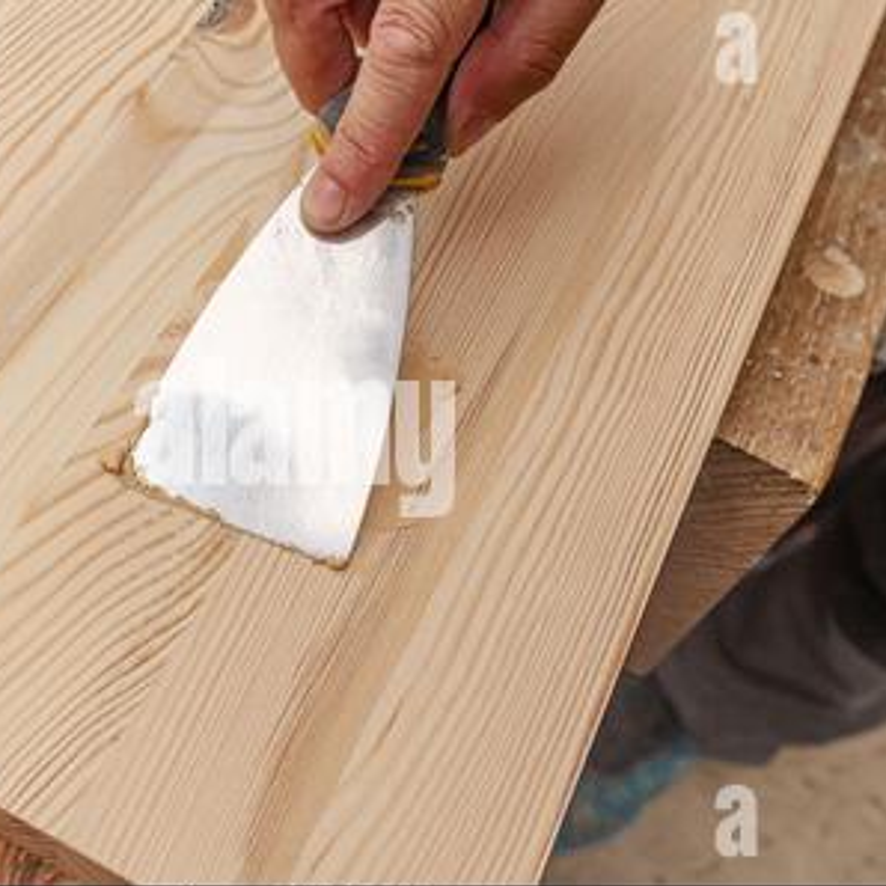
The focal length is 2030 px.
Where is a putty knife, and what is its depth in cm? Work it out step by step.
Location: (292, 373)
Endpoints: (227, 521), (441, 105)
Size in the image = √((441 − 227)² + (521 − 105)²) = 468 px
True size ≈ 11.6 cm
Distance from the camera = focal length × true size ÷ size in the image = 2030 × 11.6 ÷ 468 = 50.3 cm
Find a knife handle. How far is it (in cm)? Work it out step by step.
Location: (420, 153)
Endpoints: (319, 120), (447, 156)
Size in the image = √((447 − 319)² + (156 − 120)²) = 133 px
True size ≈ 3.4 cm
Distance from the camera = focal length × true size ÷ size in the image = 2030 × 3.4 ÷ 133 = 51.9 cm
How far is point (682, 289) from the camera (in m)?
0.533
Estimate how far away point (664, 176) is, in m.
0.553
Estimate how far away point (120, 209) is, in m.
0.533
